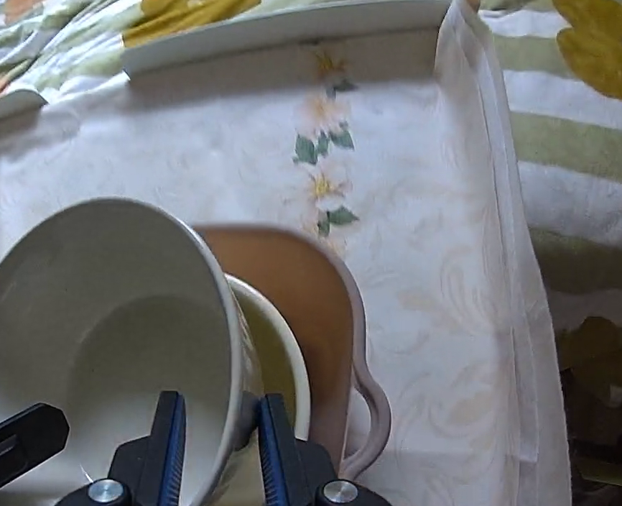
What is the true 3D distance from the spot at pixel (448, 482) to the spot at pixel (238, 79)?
about 11.3 inches
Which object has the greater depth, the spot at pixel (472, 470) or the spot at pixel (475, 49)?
the spot at pixel (475, 49)
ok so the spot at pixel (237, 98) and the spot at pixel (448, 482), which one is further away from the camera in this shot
the spot at pixel (237, 98)
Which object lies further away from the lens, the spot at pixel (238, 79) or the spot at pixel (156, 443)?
the spot at pixel (238, 79)
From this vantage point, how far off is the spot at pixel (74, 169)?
about 12.4 inches
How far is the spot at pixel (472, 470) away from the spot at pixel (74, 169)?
about 13.6 inches
